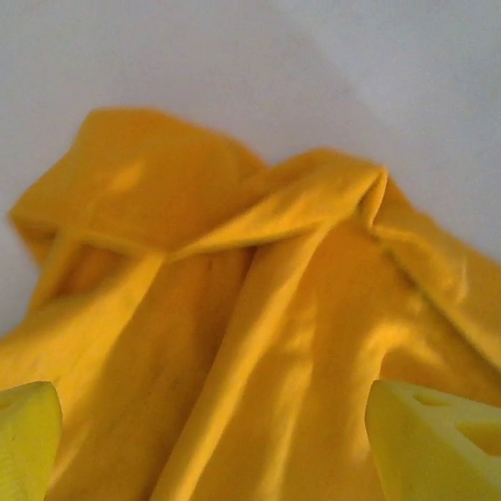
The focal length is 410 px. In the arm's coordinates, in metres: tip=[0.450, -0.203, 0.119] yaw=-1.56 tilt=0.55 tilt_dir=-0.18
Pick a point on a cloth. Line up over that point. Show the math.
Cloth: pixel (222, 305)
Spot straight below the gripper: (190, 348)
Offset right in the picture ≈ 0.014 m
Offset up in the picture ≈ 0.019 m
Picture right, in the arm's axes = (cos(yaw), sin(yaw)) = (cos(-1.56), sin(-1.56)) = (0.011, -1.000)
Picture up, in the arm's axes = (-sin(yaw), cos(yaw)) = (1.000, 0.011)
Move = offset right × picture right + offset up × picture up = 0.014 × (0.011, -1.000) + 0.019 × (1.000, 0.011) = (0.019, -0.014) m
Goal = tip + move = (0.450, -0.203) + (0.019, -0.014) = (0.469, -0.217) m
Length of the move = √(0.019² + (-0.014)²) = 0.024 m
Lined up before moving (within 0.02 m)? 0.024 ≥ 0.02, so no
